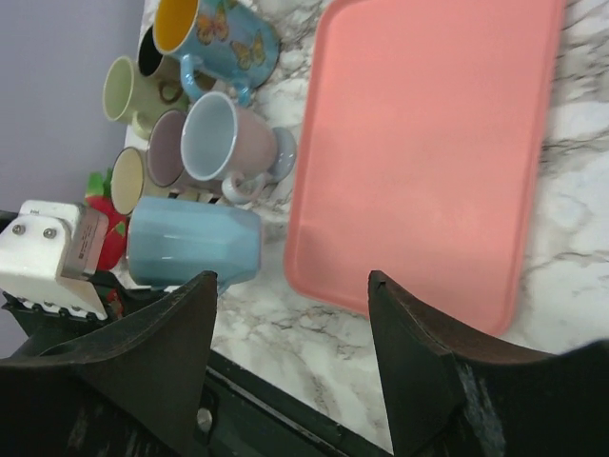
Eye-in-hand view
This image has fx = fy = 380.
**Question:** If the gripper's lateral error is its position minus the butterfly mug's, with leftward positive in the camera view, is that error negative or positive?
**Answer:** negative

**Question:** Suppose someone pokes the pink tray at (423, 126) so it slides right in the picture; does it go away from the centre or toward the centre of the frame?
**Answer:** away from the centre

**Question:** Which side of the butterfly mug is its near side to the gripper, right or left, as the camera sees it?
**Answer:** right

